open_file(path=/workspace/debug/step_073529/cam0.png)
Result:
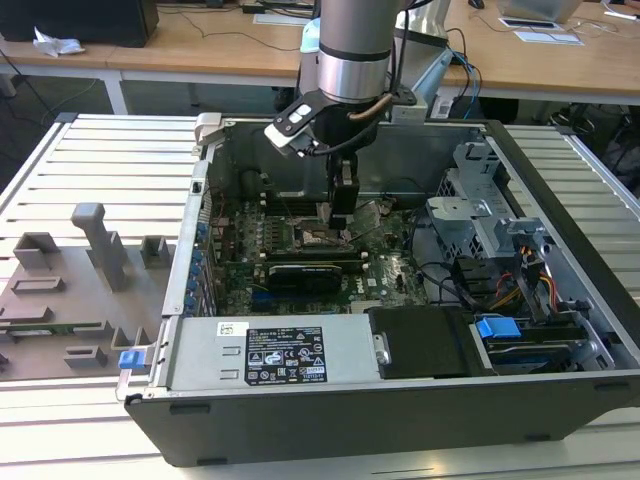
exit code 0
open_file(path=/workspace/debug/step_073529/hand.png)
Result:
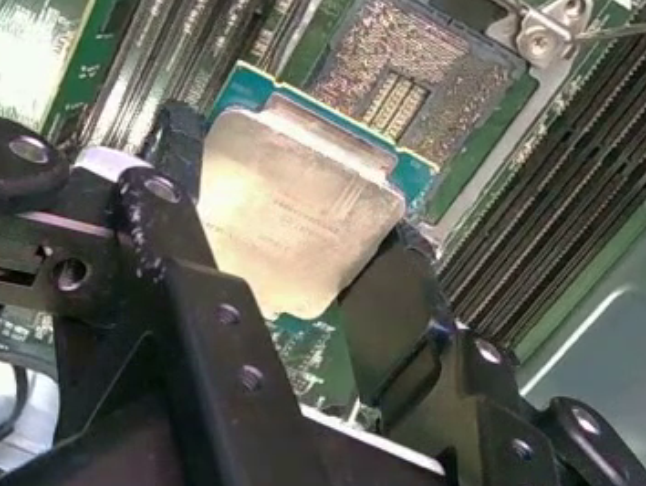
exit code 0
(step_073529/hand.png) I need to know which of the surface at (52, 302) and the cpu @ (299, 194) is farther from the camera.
cpu @ (299, 194)
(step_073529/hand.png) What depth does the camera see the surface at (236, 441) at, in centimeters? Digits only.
6.8
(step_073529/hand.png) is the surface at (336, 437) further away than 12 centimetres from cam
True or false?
false
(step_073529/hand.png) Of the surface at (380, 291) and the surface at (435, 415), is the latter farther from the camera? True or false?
false
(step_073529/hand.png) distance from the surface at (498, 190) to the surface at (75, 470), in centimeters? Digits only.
18.4
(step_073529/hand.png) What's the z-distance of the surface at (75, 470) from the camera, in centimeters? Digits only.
6.4
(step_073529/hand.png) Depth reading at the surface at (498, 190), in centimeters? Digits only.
22.7
